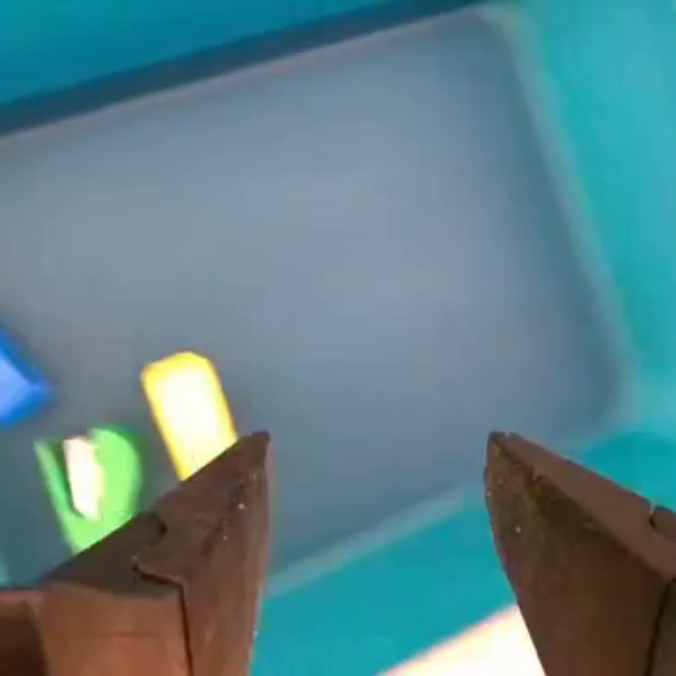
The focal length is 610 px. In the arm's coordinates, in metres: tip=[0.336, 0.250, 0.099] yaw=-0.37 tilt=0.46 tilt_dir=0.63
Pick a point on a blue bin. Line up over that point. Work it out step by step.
Blue bin: at (376, 198)
Going straight down, the gripper lands at: (270, 410)
Error right in the picture ≈ 0.038 m
Error up in the picture ≈ 0.075 m
Picture right, in the arm's axes = (cos(yaw), sin(yaw)) = (cos(-0.37), sin(-0.37)) = (0.932, -0.362)
Picture up, in the arm's axes = (-sin(yaw), cos(yaw)) = (0.362, 0.932)
Move = error right * picture right + error up * picture up = 0.038 * (0.932, -0.362) + 0.075 * (0.362, 0.932) = (0.063, 0.056) m
Goal = tip + move = (0.336, 0.250) + (0.063, 0.056) = (0.399, 0.306) m
Distance to move = sqrt(0.063^2 + 0.056^2) = 0.084 m
Lined up before moving (within 0.02 m)? 0.084 >= 0.02, so no
